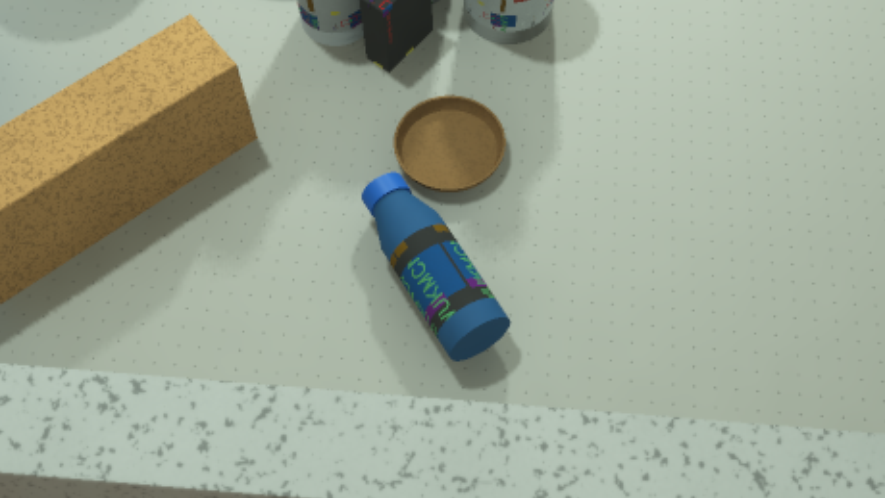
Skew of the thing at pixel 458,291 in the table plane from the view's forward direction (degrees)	28°
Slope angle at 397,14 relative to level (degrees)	89°
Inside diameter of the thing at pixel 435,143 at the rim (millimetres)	72 millimeters
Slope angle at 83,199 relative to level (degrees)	90°
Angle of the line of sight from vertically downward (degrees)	28°
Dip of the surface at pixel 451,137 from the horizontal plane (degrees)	0°
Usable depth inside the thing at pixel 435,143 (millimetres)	10 millimeters
